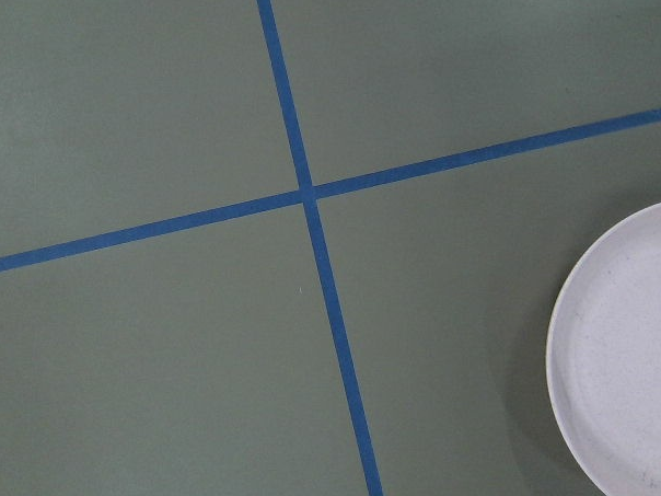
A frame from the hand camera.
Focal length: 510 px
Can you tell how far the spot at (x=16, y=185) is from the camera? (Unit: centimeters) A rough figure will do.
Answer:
38cm
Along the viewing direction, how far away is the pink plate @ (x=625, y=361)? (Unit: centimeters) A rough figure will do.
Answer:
36cm
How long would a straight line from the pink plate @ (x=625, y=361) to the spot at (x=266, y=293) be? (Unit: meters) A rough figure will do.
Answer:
0.26m
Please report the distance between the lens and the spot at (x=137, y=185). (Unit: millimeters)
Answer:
380mm
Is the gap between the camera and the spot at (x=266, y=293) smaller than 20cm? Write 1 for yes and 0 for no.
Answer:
0
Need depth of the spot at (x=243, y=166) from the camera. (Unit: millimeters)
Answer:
380mm
